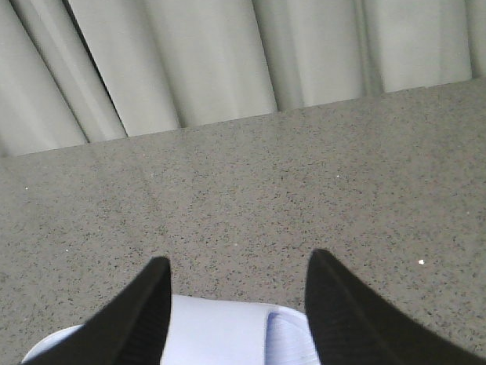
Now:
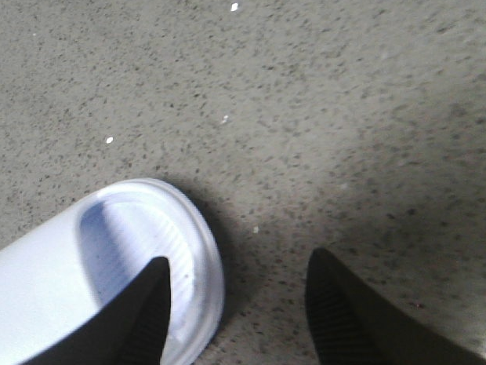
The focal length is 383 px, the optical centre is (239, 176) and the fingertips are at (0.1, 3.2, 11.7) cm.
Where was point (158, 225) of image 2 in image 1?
[308, 351]
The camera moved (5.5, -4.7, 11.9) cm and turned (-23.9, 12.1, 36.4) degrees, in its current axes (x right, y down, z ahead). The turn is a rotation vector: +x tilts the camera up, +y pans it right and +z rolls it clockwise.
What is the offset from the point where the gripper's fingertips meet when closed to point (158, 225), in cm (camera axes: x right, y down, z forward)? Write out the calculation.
In image 1: (308, 351)
Lens distortion: small
With the camera's turn undone = (308, 351) rotated by (23.9, -12.1, -36.4) degrees = (263, 145)
Disparity in x = 263 - 158 = 105 px
Pixels from centre = 263 - 239 = 24 px
Depth = (focal length * move right - pixels from centre * move ahead) / disparity = (383 * 5.5 - 24 * 11.9) / 105 = (2106.5 - 285.6) / 105 = 1820.9 / 105 = 17.3 cm
Right of the camera = (x - centre x) * depth / focal length = (158 - 239) * 17.3 / 383 = -3.7 cm
Down from the camera = (y - centre y) * depth / focal length = (225 - 176) * 17.3 / 383 = 2.2 cm
From the fingertips = (right, down, depth) - fingertips = (-3.7, 2.2, 17.3) - (0.1, 3.2, 11.7) = (-3.8, -1.0, 5.6) cm
Is that point where the fingertips would close? no
